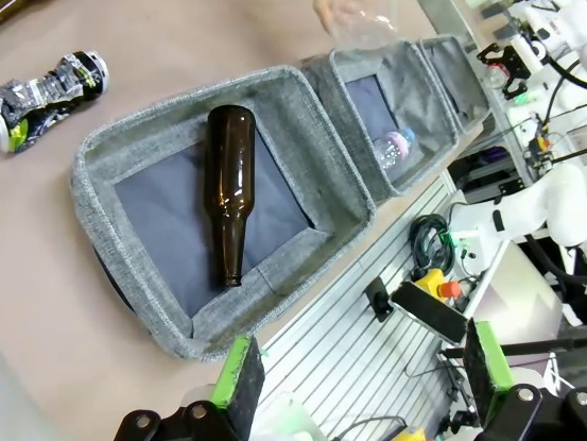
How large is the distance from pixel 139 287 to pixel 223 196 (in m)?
0.142

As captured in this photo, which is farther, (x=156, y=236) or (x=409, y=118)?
(x=409, y=118)

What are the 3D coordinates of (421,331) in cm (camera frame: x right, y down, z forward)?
(30.2, 25.8, 84.5)

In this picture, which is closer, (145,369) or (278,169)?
(145,369)

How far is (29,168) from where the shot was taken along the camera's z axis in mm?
309

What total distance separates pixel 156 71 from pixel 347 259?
1.158 feet

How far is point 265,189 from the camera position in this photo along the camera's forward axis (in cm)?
47.3

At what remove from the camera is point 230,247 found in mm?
395

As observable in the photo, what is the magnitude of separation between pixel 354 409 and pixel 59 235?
23.40 inches

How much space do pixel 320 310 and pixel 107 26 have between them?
56.4 centimetres

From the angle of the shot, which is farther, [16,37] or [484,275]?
[484,275]

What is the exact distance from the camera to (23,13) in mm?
319

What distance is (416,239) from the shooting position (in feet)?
2.934

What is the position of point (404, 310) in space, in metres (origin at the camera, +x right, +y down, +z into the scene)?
(0.210, 0.169, 0.690)

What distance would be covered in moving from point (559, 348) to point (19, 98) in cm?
81.2

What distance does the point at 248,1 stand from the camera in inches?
21.45

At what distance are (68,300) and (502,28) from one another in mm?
2317

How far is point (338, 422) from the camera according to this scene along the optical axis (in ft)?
2.085

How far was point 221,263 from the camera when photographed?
1.301ft

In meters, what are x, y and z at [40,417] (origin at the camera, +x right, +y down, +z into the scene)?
(-0.233, 0.177, 0.265)

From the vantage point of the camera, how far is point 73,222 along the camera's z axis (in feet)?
1.085

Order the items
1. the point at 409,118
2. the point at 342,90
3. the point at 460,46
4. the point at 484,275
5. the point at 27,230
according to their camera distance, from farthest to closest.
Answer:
1. the point at 484,275
2. the point at 460,46
3. the point at 409,118
4. the point at 342,90
5. the point at 27,230

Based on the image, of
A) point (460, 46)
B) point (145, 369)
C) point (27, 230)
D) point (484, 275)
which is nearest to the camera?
point (27, 230)
